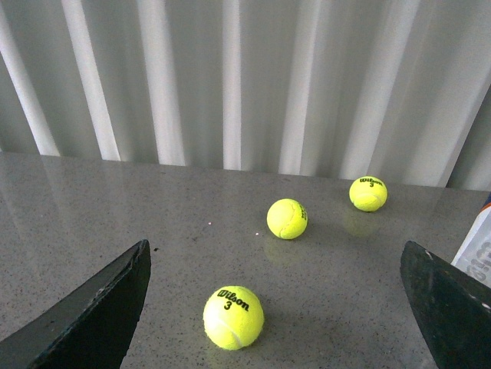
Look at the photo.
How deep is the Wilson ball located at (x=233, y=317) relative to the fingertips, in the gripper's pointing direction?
13 cm
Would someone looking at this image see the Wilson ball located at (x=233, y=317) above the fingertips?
no
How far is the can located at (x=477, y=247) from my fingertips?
31 cm
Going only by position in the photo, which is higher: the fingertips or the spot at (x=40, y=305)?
the fingertips
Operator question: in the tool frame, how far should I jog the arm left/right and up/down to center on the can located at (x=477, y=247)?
23 cm right, 13 cm down
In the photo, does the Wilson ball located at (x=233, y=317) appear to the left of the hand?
yes
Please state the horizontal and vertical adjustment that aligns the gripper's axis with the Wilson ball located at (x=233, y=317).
2 cm left, 21 cm down
